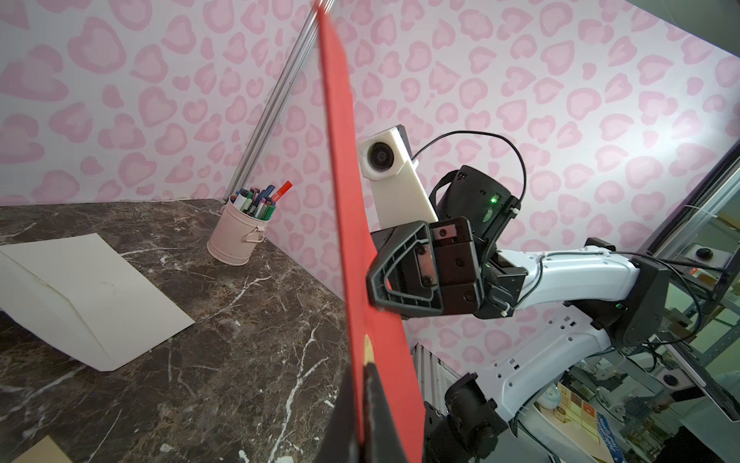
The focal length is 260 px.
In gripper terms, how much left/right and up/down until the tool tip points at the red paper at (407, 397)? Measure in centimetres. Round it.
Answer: right by 2 centimetres, down by 5 centimetres
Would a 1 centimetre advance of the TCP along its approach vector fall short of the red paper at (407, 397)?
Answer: yes
